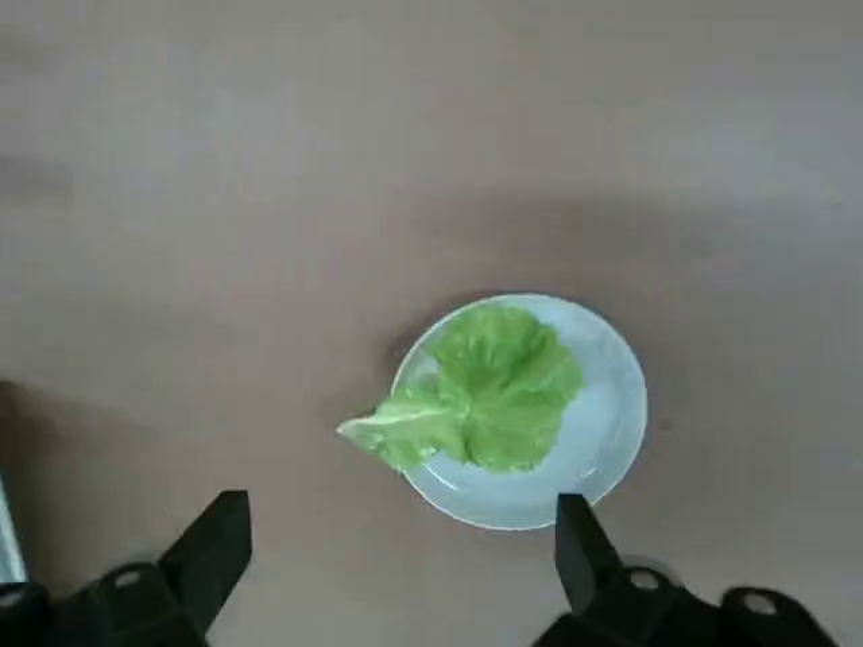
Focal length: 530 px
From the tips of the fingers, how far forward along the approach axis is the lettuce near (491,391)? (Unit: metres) About 0.206 metres.
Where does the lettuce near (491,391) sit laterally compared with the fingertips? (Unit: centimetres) 4.4 centimetres to the right.
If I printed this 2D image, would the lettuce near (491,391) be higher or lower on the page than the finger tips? Higher.
